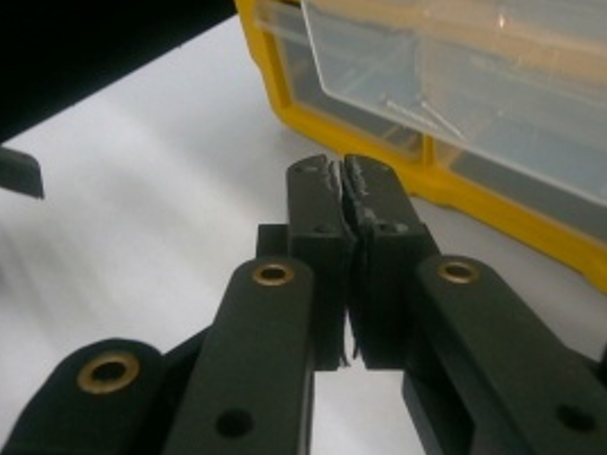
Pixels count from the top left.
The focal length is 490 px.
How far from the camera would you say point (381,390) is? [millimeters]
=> approximately 231 mm
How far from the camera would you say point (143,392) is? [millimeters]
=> approximately 57 mm
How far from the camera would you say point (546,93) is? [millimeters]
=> approximately 191 mm
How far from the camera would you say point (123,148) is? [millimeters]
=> approximately 405 mm
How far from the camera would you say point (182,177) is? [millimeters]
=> approximately 366 mm
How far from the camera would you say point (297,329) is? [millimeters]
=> approximately 65 mm
